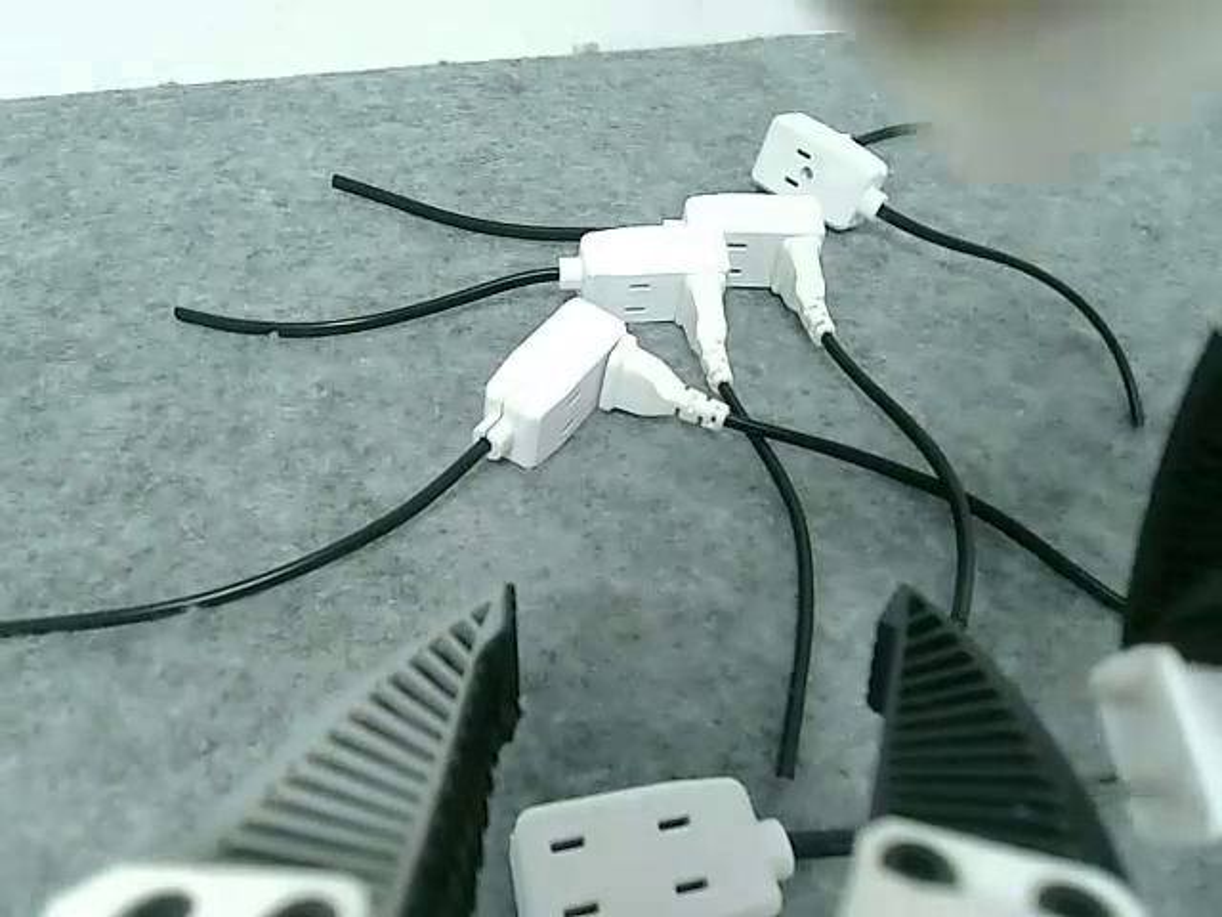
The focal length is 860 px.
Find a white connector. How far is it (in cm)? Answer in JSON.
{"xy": [680, 849], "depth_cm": 17.0}
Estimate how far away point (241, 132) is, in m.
0.37
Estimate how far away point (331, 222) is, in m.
0.33
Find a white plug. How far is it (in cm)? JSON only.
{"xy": [808, 157], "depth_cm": 35.0}
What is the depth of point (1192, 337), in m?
0.33
